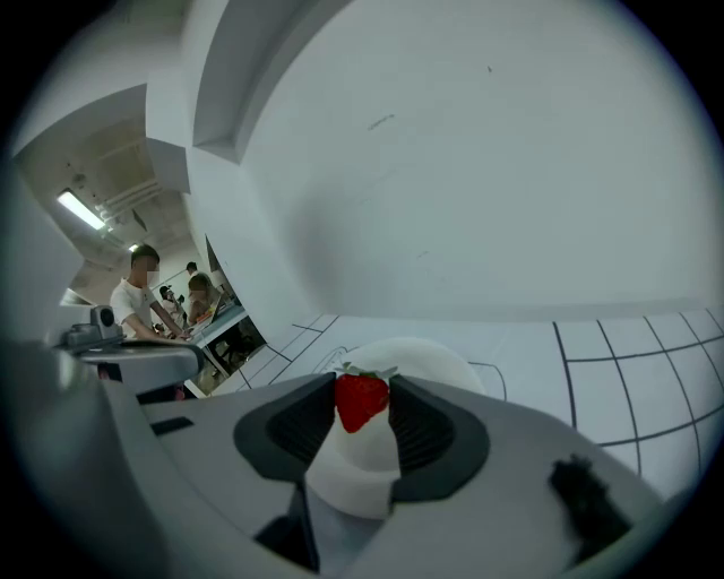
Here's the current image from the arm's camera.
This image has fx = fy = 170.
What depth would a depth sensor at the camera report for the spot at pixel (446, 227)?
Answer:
approx. 231 mm
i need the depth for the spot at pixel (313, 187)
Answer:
approx. 340 mm
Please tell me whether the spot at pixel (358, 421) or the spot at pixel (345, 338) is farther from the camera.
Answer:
the spot at pixel (345, 338)
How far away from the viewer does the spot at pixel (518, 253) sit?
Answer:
approx. 183 mm
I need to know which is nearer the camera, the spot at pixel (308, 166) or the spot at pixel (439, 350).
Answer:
the spot at pixel (439, 350)
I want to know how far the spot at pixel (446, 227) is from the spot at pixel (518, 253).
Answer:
approx. 109 mm
